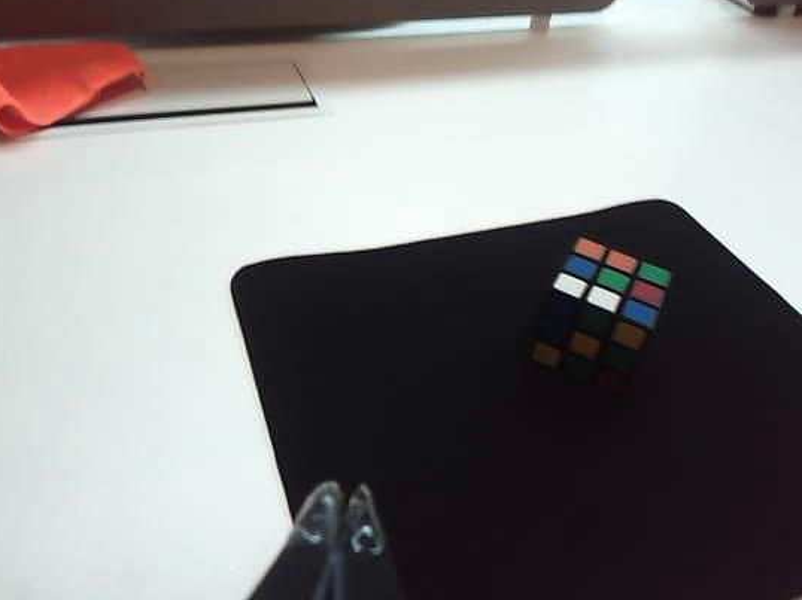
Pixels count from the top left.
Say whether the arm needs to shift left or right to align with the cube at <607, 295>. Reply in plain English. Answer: It's right for the cube at <607, 295>.
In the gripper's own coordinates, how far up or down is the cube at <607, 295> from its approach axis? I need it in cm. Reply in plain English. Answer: Move 12.8 cm down.
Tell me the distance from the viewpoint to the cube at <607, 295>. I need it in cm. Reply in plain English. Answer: Maybe 37.6 cm.
